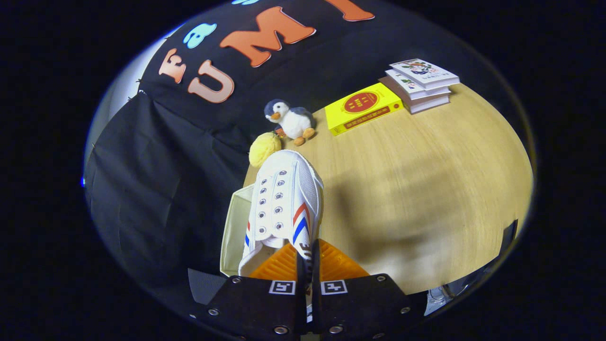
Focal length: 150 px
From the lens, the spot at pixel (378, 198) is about 31.9 centimetres away.
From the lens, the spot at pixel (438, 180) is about 24.1 centimetres away.
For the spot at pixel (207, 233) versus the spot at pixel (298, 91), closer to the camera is the spot at pixel (298, 91).
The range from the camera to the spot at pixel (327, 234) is 35.3 centimetres.
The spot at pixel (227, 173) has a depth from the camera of 101.1 centimetres.
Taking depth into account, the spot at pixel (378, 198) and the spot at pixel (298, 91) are 66.3 centimetres apart.
